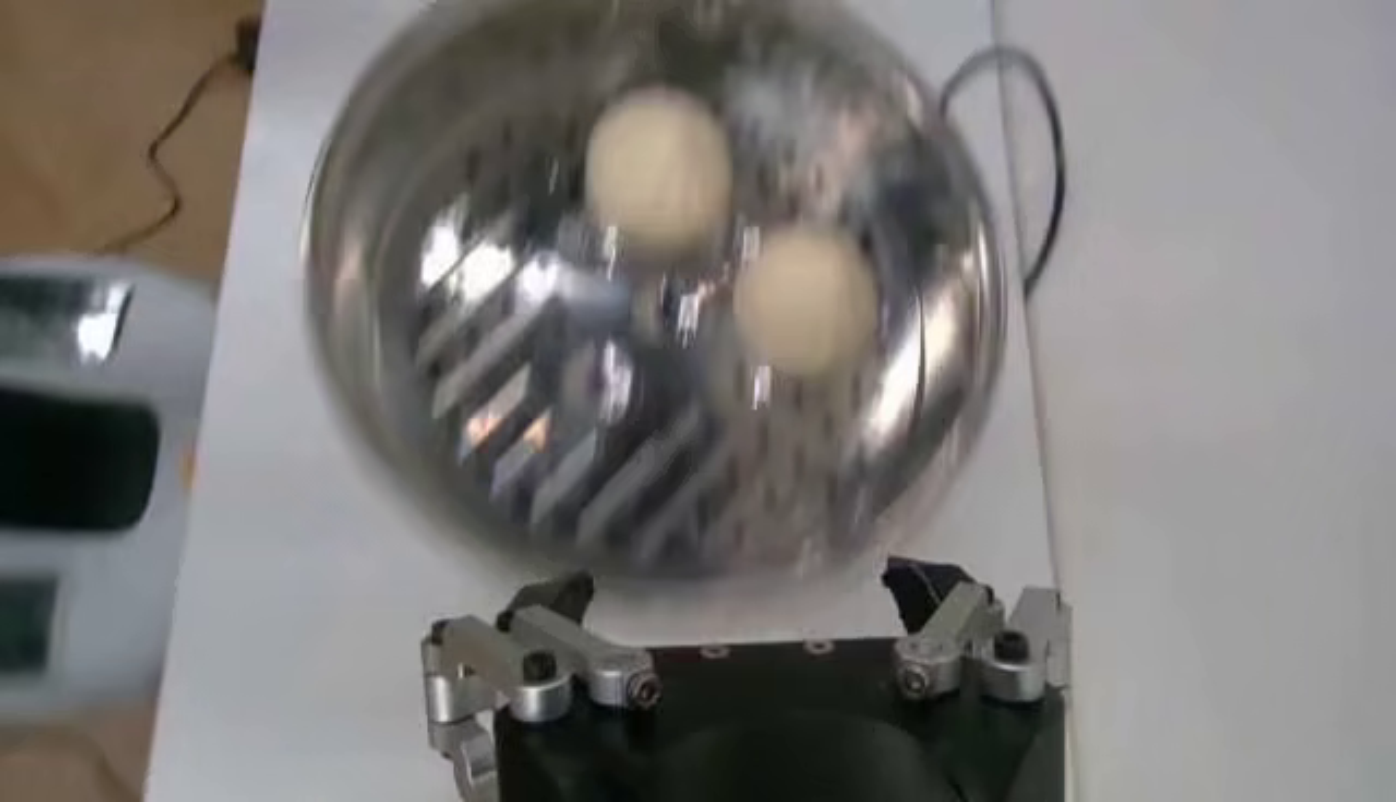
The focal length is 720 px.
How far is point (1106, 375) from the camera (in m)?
0.589
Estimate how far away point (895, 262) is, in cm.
37.5
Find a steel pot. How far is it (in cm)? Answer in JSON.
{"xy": [548, 417], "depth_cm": 34.8}
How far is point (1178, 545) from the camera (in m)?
0.565
